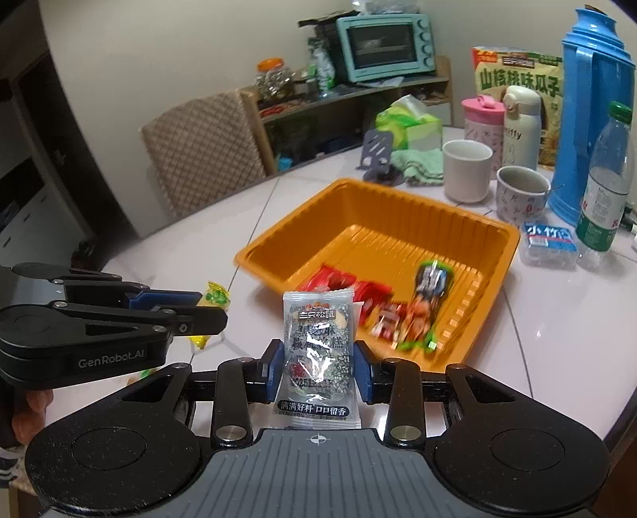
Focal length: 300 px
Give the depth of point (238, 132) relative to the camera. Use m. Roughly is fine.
About 1.06 m.
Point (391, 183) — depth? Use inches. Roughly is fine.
About 21 in.
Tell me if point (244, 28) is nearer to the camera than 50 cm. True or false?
False.
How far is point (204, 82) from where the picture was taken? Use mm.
About 1063 mm.
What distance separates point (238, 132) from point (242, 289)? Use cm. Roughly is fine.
About 90 cm.
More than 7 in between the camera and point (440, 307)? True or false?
True.
